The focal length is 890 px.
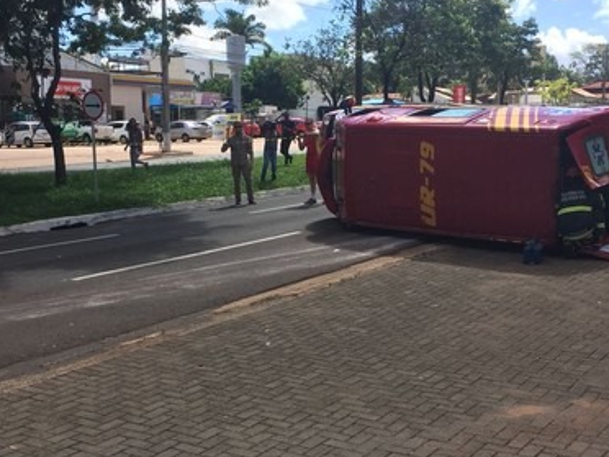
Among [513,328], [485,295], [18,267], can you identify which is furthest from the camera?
[18,267]

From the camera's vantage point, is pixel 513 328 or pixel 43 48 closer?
pixel 513 328

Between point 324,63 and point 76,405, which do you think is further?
point 324,63

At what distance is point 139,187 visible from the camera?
23.8 m

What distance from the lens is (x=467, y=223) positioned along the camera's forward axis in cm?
1342

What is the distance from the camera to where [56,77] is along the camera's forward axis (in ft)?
73.5

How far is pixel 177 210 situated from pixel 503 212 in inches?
370

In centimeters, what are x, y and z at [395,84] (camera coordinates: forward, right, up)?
(4393, 440, 696)

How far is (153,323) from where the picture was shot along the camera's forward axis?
8.96 meters

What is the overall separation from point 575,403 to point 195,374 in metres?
2.82

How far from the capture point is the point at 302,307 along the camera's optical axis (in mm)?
9344

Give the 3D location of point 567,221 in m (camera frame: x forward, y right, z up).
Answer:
(12.21, 3.56, 0.08)

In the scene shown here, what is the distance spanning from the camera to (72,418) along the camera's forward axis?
19.4 ft

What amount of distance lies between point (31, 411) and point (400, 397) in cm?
257

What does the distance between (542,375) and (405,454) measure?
2.01 meters

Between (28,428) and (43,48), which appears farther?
(43,48)

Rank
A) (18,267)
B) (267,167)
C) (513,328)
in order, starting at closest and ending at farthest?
(513,328) → (18,267) → (267,167)

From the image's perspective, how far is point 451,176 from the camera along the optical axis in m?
13.5

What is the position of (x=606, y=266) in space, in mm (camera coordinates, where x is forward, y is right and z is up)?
(11596, 3893, -491)

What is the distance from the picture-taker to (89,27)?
2665 cm

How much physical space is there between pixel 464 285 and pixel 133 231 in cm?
797

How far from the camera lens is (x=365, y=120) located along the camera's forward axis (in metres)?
14.6

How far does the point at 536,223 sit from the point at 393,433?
300 inches
